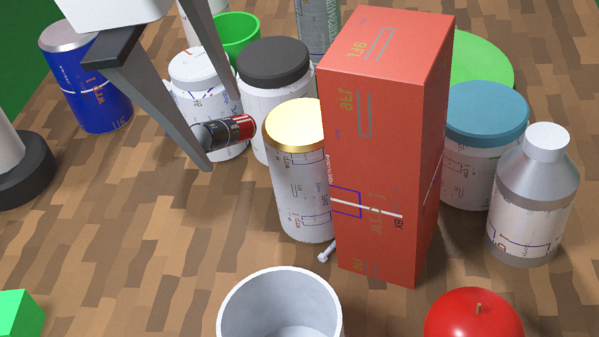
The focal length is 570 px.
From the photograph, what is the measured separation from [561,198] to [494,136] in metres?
0.073

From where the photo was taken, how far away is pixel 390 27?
1.218ft

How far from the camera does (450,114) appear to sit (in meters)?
0.484

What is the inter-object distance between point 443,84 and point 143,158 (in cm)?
36.7

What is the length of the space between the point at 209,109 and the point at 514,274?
314mm

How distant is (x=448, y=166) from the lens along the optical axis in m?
0.497

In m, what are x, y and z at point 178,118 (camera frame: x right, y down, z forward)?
(-0.073, -0.030, 0.344)

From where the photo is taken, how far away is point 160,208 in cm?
57.5

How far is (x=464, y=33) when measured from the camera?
0.703 metres

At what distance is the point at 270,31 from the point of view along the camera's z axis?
2.581 feet

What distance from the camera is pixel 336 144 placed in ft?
1.280

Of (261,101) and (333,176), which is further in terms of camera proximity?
(261,101)

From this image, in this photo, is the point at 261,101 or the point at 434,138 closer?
the point at 434,138

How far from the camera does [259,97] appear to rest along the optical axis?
20.65 inches

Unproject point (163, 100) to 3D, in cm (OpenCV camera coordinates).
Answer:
(-7.9, -3.9, 33.0)

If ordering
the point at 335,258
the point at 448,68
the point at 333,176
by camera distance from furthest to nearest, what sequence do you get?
the point at 335,258 > the point at 333,176 > the point at 448,68

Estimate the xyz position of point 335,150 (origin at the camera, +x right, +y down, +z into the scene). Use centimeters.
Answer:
(2.5, -1.3, 39.5)

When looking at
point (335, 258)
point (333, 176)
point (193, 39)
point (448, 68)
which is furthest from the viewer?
point (193, 39)

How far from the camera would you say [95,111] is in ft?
2.101

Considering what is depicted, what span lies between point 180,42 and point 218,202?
31.7 cm

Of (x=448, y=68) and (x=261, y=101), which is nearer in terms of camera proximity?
(x=448, y=68)

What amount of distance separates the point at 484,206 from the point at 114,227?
1.160ft

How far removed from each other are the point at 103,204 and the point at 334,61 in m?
0.341
